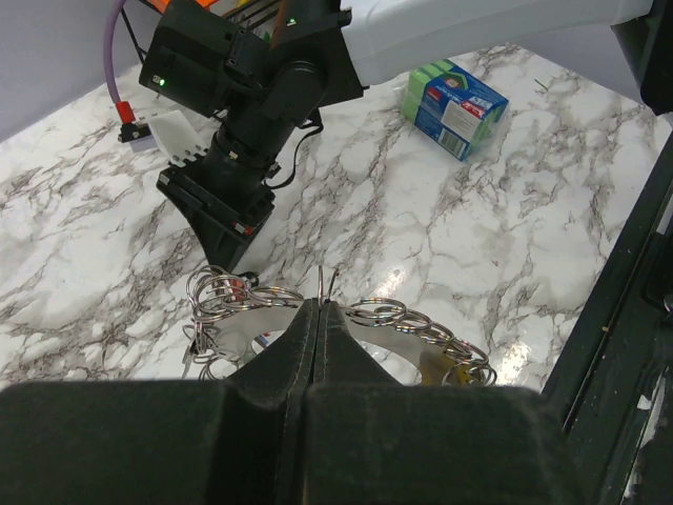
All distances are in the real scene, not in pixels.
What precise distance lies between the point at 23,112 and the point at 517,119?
692 millimetres

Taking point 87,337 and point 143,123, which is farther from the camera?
point 87,337

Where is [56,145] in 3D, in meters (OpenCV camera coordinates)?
(-0.373, -0.147, 0.536)

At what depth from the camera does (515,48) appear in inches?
27.45

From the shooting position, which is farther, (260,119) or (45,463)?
(260,119)

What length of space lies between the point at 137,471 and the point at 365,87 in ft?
0.991

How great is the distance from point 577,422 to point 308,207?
1.226ft

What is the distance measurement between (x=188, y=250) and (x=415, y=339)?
374 millimetres

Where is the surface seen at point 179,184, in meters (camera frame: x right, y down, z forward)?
(-0.143, -0.065, 0.368)

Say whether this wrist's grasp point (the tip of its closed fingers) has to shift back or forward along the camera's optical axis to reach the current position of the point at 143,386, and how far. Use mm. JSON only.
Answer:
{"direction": "back", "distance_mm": 116}

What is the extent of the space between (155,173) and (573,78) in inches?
26.14

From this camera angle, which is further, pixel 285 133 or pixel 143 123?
pixel 143 123

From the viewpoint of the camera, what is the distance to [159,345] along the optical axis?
0.419 meters

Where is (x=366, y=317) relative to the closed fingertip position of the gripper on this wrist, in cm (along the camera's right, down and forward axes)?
(1.7, 0.4, 0.6)

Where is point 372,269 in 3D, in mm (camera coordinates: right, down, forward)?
(39, 14, 476)

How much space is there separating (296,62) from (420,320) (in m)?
0.206

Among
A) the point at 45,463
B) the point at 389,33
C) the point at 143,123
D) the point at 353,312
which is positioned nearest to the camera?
the point at 45,463

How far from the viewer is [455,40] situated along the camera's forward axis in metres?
0.263

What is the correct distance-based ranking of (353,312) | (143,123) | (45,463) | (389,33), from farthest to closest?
(143,123), (389,33), (353,312), (45,463)

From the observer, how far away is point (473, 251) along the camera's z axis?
49.6 cm

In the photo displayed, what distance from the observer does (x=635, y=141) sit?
0.606 m

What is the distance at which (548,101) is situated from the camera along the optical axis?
63.8 centimetres

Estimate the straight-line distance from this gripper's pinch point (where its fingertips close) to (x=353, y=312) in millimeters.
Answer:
13

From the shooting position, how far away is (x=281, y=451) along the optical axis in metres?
0.052

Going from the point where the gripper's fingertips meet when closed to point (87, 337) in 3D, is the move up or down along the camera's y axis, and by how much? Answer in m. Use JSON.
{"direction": "down", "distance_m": 0.063}

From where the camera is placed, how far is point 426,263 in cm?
48.5

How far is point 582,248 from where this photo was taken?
1.669 ft
